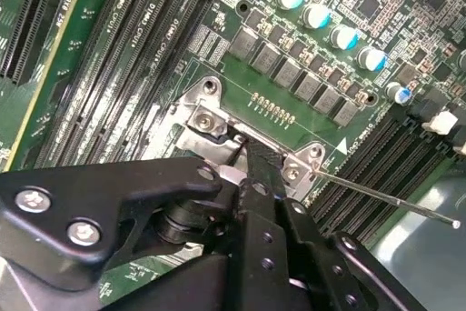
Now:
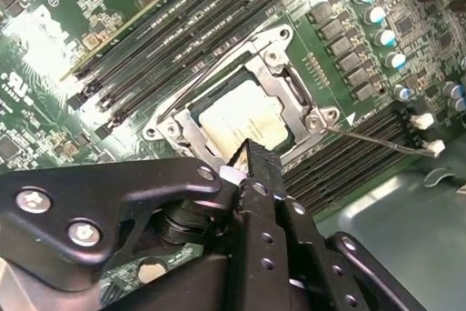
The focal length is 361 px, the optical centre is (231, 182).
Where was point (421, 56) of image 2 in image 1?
[410, 35]
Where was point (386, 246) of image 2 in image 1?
[441, 305]
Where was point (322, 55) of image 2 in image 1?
[270, 90]
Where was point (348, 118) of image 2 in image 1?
[339, 147]
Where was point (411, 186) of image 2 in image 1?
[457, 200]
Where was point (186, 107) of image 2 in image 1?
hidden
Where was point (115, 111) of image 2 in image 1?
hidden
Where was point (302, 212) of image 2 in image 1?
on the gripper
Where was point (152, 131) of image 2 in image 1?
hidden
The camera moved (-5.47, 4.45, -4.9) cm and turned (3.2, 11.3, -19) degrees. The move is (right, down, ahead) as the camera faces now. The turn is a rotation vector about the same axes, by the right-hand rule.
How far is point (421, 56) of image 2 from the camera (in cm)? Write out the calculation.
Same point in image 1: (410, 35)
Lens distortion: small
With the camera's turn undone = (410, 35) rotated by (-3.2, -11.3, 19) degrees = (358, 117)
Shift in x = 358 - 421 = -63 px
Pixels from centre = 358 - 231 = 127 px
Depth = (focal length × move right - pixels from centre × move ahead) / shift = (361 × (-5.47) - 127 × (-4.9)) / (-63) = (-1974.67 - (-622.3)) / (-63) = -1352.37 / (-63) = 21.5 cm
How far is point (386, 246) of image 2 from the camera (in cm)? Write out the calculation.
Same point in image 1: (441, 305)
Lens distortion: small
With the camera's turn undone = (441, 305) rotated by (-3.2, -11.3, 19) degrees = (309, 365)
Shift in y = 365 - 246 = 119 px
Pixels from centre = 365 - 182 = 183 px
Depth = (focal length × move down - pixels from centre × move ahead) / shift = (361 × 4.45 - 183 × (-4.9)) / 119 = (1606.45 - (-896.7)) / 119 = 2503.15 / 119 = 21.0 cm
